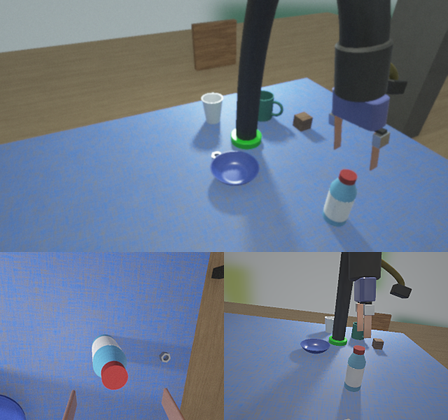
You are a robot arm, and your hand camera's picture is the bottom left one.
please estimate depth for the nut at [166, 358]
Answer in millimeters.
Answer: 292 mm
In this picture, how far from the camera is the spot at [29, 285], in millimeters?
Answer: 225 mm
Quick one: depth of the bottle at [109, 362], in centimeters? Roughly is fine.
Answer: 16 cm
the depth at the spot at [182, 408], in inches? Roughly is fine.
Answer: 55 in
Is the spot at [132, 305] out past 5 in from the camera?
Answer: yes
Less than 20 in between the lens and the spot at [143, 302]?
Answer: yes
